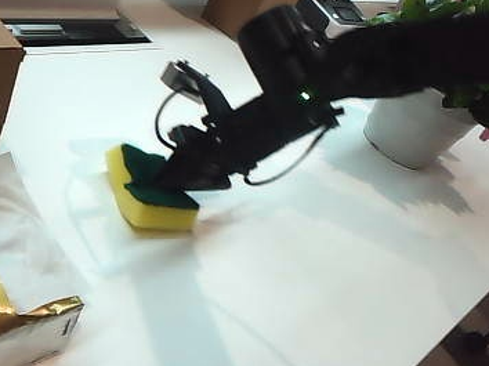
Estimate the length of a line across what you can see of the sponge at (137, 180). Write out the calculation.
Real size ≈ 10.3 cm
Edges: (114, 148), (175, 230)
Apparent size = sqrt((175 - 114)^2 + (230 - 148)^2) = 102 px
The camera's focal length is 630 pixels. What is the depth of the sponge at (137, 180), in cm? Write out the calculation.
Depth = focal length * real size / apparent size = 630 * 10.3 / 102 = 63.6 cm
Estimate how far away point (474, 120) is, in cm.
90.3
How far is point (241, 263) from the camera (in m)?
0.636
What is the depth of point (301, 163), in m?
0.853
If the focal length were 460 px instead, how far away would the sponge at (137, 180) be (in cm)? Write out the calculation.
Depth = focal length * real size / apparent size = 460 * 10.3 / 102 = 46.5 cm
